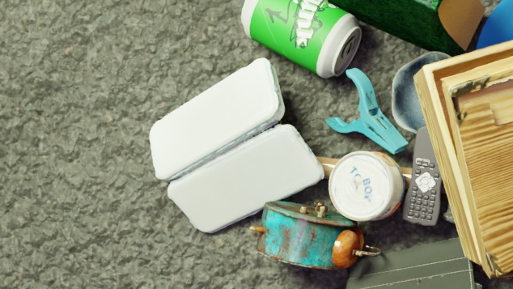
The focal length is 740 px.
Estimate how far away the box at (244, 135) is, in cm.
95.2
